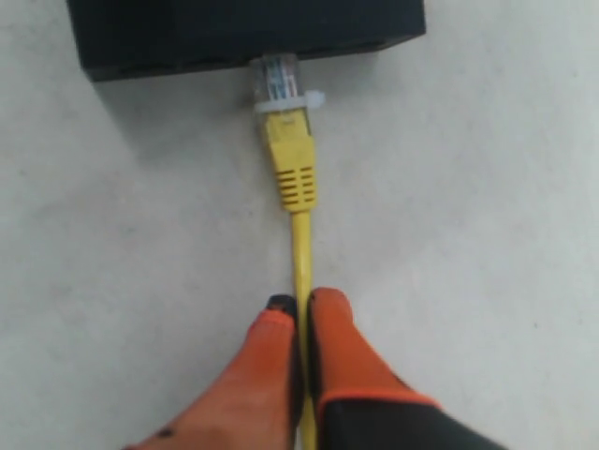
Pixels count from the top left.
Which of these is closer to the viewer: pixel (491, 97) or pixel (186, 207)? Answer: Pixel (186, 207).
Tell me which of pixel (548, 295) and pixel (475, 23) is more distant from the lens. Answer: Pixel (548, 295).
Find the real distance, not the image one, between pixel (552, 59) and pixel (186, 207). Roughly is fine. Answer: 6in.
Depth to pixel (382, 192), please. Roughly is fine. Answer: 6in.
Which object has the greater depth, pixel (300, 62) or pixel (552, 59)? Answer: Pixel (552, 59).
